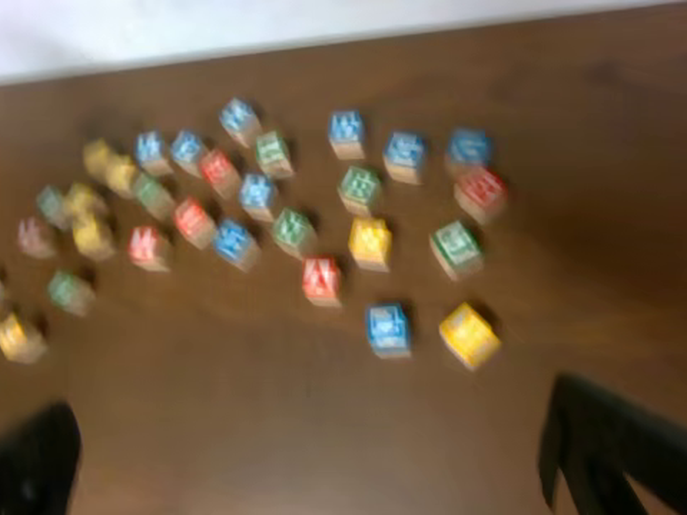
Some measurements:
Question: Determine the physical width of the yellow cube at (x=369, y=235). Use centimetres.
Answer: 3.6 cm

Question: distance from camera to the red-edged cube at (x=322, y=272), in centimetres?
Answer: 42.5 cm

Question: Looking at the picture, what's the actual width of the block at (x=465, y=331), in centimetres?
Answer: 3.7 cm

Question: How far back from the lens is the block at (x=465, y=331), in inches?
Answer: 14.6 in

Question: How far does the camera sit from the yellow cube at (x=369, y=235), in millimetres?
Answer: 426 mm

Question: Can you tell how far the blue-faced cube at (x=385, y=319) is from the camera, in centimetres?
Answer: 39.3 cm

